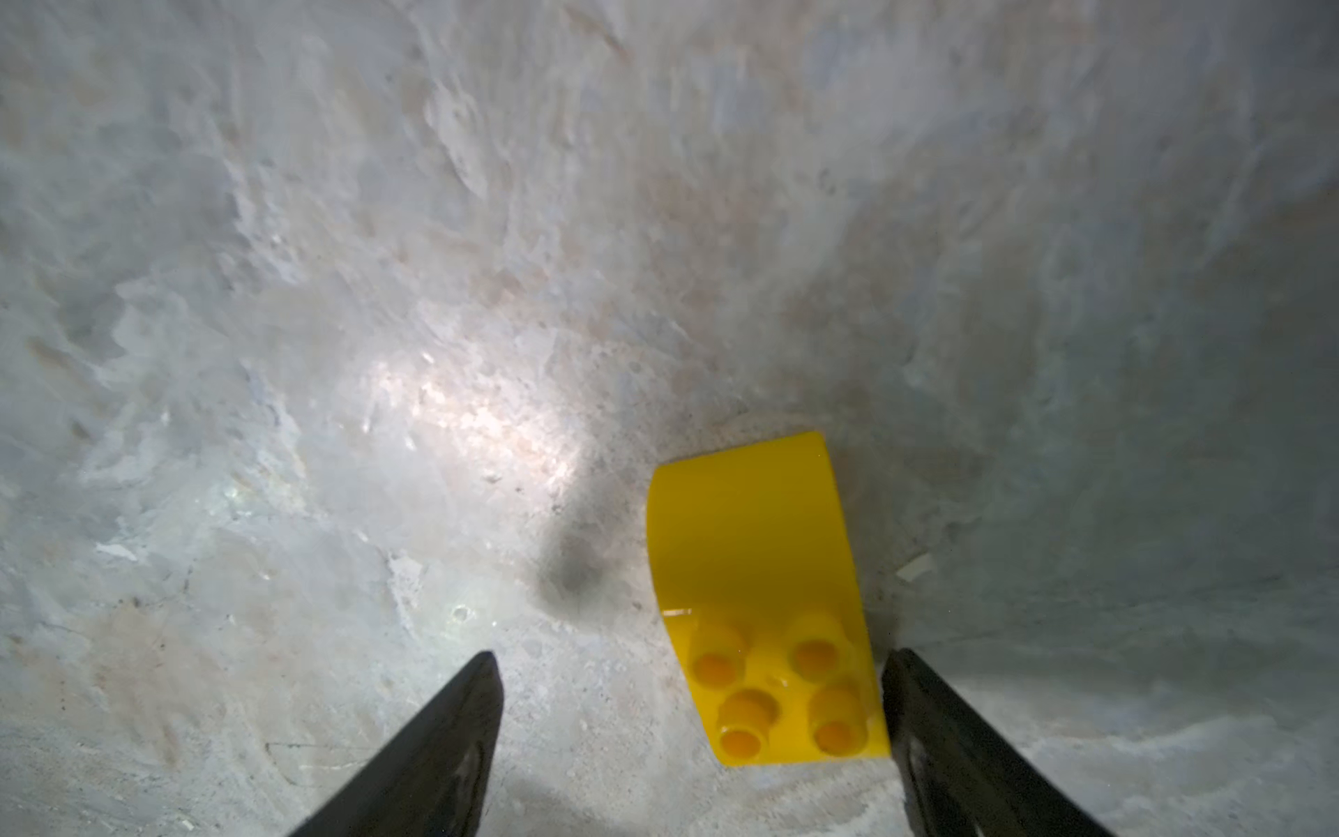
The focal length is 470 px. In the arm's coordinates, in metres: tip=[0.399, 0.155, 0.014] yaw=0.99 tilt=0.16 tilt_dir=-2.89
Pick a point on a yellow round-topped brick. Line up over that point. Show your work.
Yellow round-topped brick: at (761, 595)
Going straight down, the gripper lands at: (690, 637)
Gap right in the picture: about 0.013 m
Gap up in the picture: about 0.030 m
Picture right, in the arm's axes = (cos(yaw), sin(yaw)) = (cos(0.99), sin(0.99)) = (0.549, 0.836)
Picture up, in the arm's axes = (-sin(yaw), cos(yaw)) = (-0.836, 0.549)
Move = gap right * picture right + gap up * picture up = 0.013 * (0.549, 0.836) + 0.030 * (-0.836, 0.549) = (-0.018, 0.027) m
New position = tip + move = (0.399, 0.155) + (-0.018, 0.027) = (0.381, 0.182) m
Distance to move = sqrt((-0.018)^2 + 0.027^2) = 0.032 m
Lined up before moving (within 0.02 m)? 0.032 >= 0.02, so no
